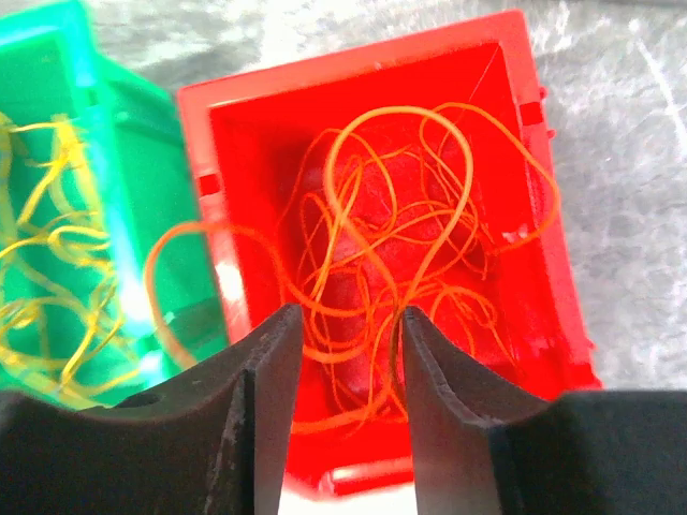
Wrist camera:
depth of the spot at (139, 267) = 16.6 cm.
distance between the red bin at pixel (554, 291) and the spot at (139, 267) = 14.2 cm.
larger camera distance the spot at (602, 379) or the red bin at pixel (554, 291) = The spot at (602, 379).
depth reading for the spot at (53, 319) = 24.9 cm.
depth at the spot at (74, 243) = 24.0 cm.
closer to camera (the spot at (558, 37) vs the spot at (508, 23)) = The spot at (508, 23).
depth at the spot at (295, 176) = 22.6 cm.
